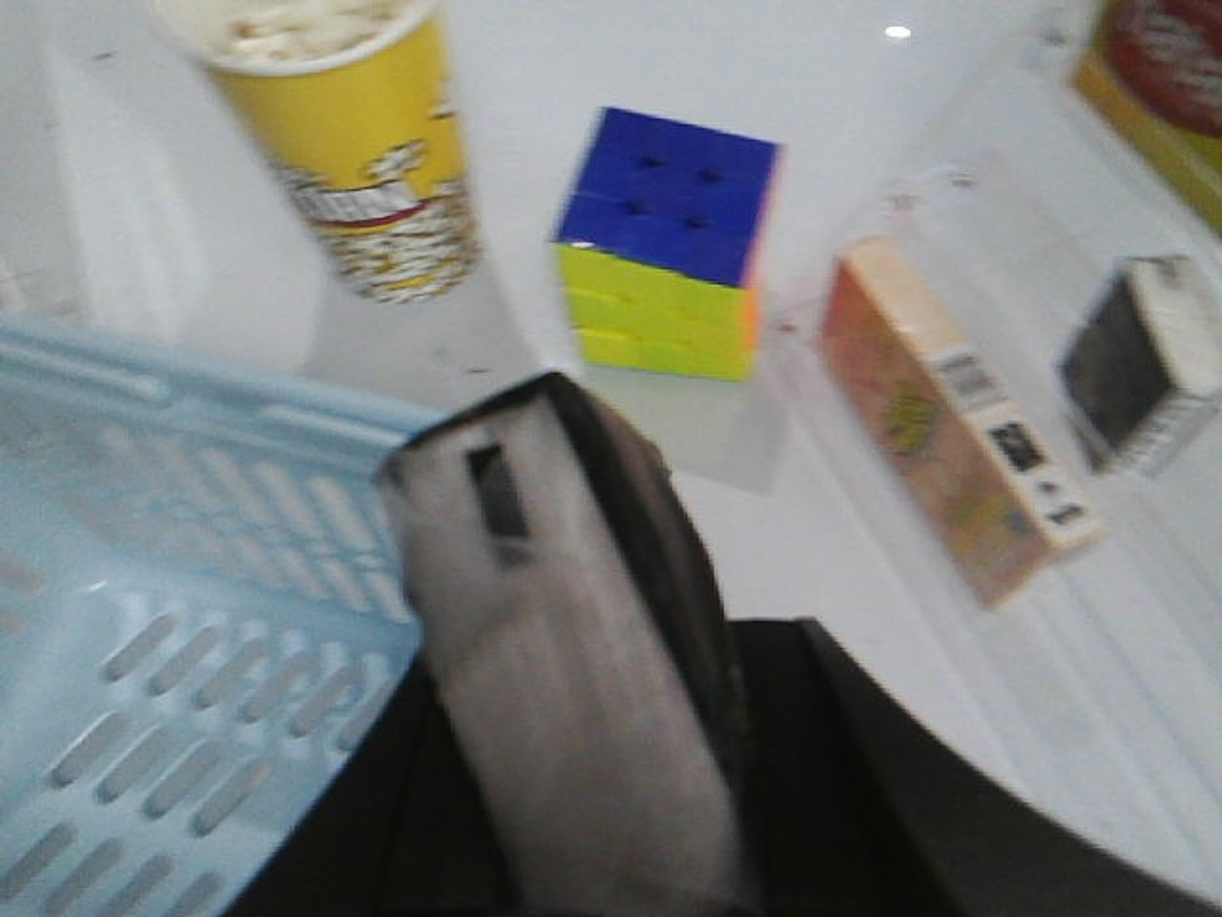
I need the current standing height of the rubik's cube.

93 millimetres.

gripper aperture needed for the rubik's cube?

86 millimetres.

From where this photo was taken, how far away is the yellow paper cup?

392 millimetres.

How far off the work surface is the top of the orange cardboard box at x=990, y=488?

88 millimetres.

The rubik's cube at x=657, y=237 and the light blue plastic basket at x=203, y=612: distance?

265 millimetres.

